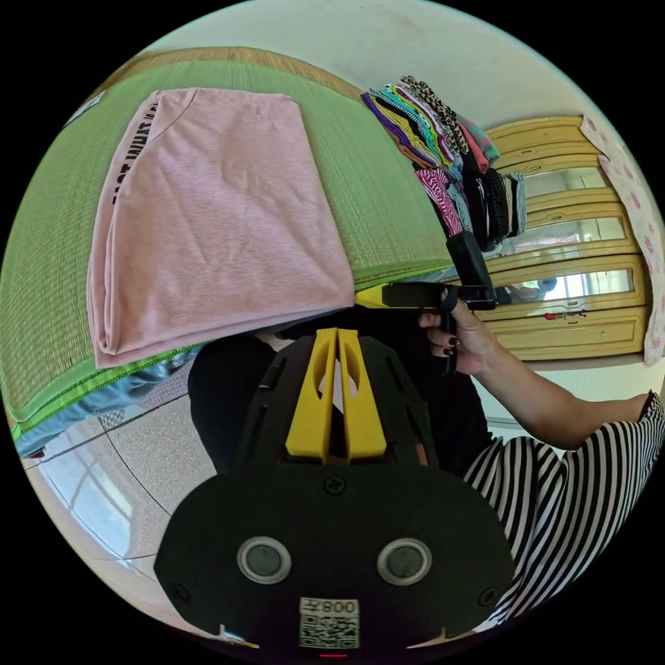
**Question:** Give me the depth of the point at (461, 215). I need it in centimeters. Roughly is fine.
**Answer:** Close to 123 cm.

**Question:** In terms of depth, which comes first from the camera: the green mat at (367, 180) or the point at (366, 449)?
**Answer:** The nearer one is the point at (366, 449).

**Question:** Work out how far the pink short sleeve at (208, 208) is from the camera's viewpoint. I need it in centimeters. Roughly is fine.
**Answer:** I'd estimate 23 cm.

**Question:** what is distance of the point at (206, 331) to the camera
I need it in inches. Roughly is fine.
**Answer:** The camera is 9 in from the point at (206, 331).

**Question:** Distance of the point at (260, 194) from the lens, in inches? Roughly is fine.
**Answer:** About 11 in.

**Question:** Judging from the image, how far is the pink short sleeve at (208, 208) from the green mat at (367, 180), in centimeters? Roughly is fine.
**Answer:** About 51 cm apart.

